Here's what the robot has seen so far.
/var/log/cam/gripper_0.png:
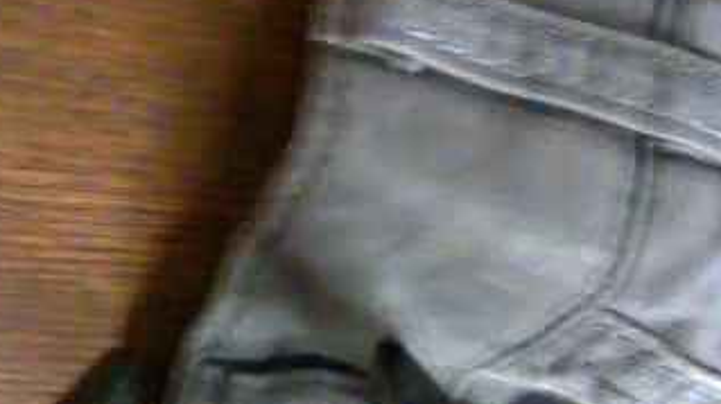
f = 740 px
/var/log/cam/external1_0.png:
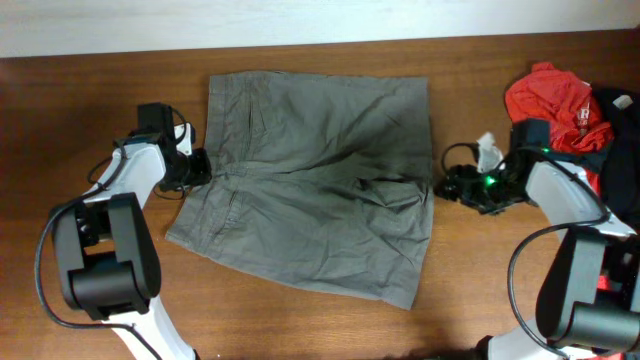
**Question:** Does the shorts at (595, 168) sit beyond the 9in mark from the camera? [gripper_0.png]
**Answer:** no

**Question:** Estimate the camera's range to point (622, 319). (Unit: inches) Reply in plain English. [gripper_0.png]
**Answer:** The distance between the camera and point (622, 319) comes out to 4.7in.

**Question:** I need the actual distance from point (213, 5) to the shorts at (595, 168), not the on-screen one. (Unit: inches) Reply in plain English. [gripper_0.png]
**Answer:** The shorts at (595, 168) lie at a distance from point (213, 5) of about 2.3in.

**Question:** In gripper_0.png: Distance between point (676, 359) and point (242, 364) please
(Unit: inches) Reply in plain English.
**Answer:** Going straight from point (676, 359) to point (242, 364) covers 2.8in.

